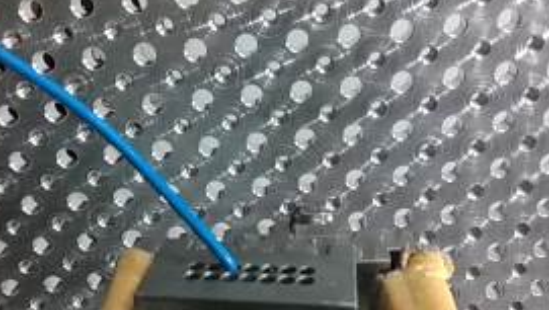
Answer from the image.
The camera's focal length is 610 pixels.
The straight-line distance between the perforated table near <499, 75> and point <391, 100> is 4.2 cm.
The Euclidean distance from point <485, 120> to point <203, 82> measures 11.5 cm.
The perforated table near <499, 75> appears at a camera distance of 24.3 cm.
The camera is separated from point <203, 82> by 24.4 cm.
Along the camera's viewing axis, point <391, 100> is 24.6 cm out.
In the real scene, point <535, 29> and point <193, 55> are separated by 13.2 cm, point to point.
From the viewpoint of this photo, point <485, 120> is 24.9 cm away.
In this image, the depth of point <515, 55> is roughly 24.0 cm.
